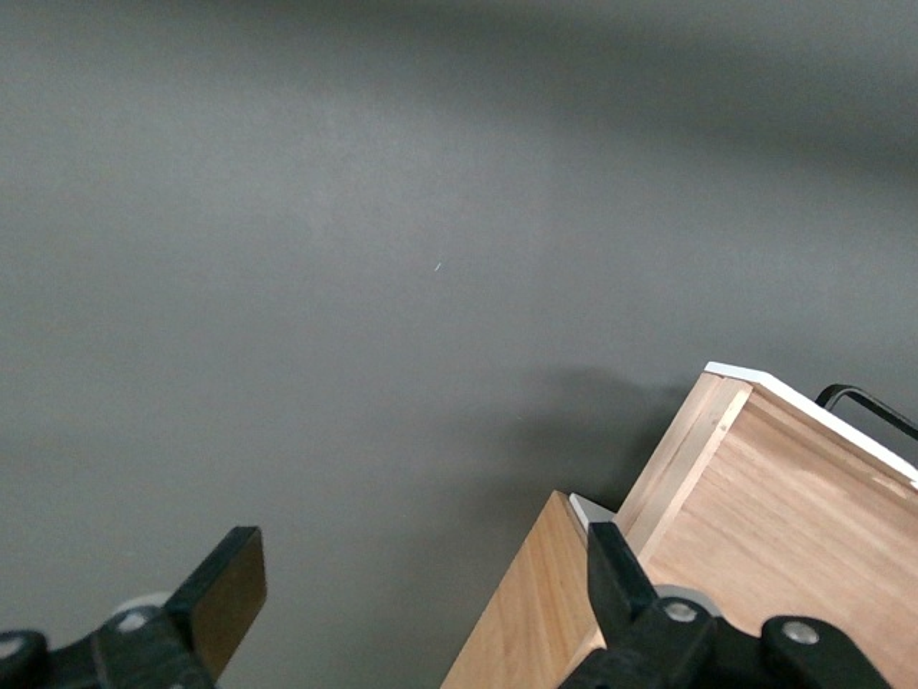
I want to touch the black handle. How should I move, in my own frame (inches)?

Right by 11.4 in, up by 0.3 in and forward by 10.0 in.

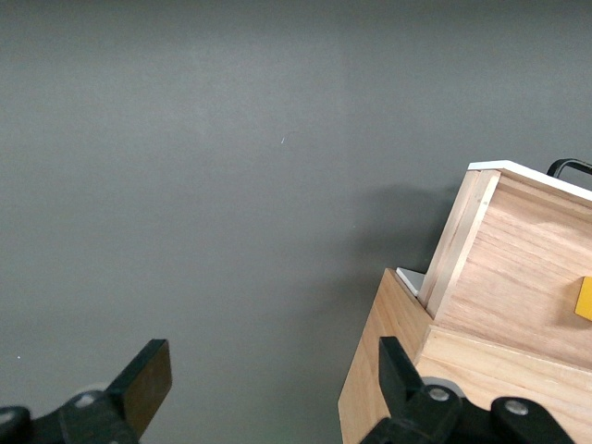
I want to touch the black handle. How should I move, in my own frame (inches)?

Right by 11.7 in, up by 4.2 in and forward by 9.5 in.

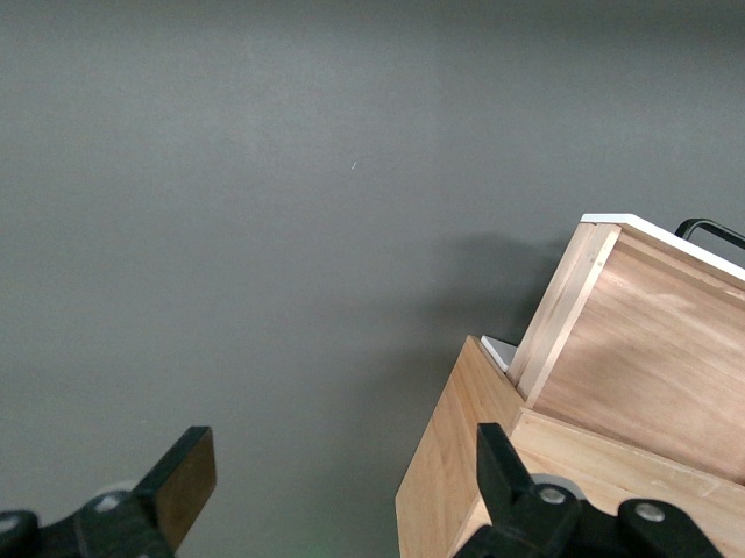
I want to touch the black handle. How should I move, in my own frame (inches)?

Right by 11.6 in, up by 3.5 in and forward by 10.1 in.

